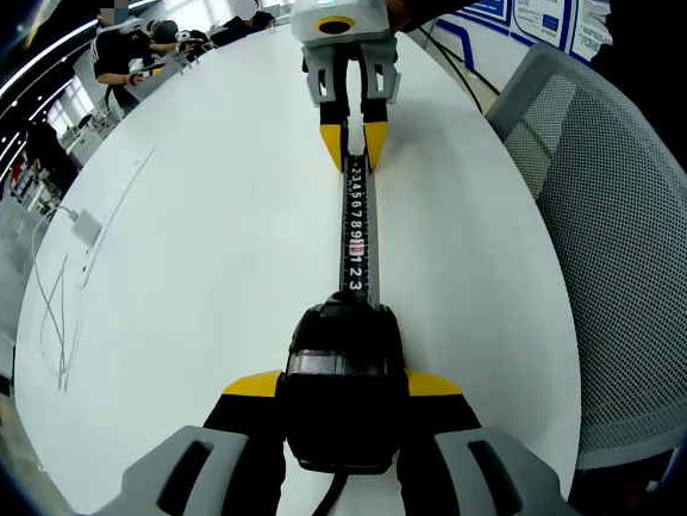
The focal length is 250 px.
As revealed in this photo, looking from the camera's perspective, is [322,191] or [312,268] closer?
[312,268]

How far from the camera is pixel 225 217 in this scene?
0.236 metres

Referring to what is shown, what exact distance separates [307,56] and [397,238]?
19.5 centimetres

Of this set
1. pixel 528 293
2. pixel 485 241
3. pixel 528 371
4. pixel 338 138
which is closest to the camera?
pixel 528 371

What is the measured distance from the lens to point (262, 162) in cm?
27.2

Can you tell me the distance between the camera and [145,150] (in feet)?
1.247

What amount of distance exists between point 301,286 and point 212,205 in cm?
15.0

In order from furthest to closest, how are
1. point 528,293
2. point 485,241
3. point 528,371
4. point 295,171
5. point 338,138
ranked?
point 295,171
point 338,138
point 485,241
point 528,293
point 528,371

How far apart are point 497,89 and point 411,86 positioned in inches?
91.74

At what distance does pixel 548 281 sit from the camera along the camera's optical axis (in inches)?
6.48

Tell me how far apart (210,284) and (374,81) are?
231mm

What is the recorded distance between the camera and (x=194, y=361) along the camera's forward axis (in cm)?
16.7

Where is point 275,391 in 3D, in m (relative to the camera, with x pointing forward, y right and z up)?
(0.087, -0.027, -0.052)

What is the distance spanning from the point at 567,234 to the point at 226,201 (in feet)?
1.199

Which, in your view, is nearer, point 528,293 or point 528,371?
point 528,371

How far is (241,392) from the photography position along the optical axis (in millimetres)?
84

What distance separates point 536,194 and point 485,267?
0.495ft

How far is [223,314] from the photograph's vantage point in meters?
0.185

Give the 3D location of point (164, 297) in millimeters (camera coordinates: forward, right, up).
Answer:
(199, -173, -38)

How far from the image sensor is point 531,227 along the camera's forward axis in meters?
0.191

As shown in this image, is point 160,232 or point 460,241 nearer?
point 460,241

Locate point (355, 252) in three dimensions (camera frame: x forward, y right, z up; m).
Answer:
(0.190, 0.009, 0.004)

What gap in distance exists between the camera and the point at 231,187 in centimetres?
25.7
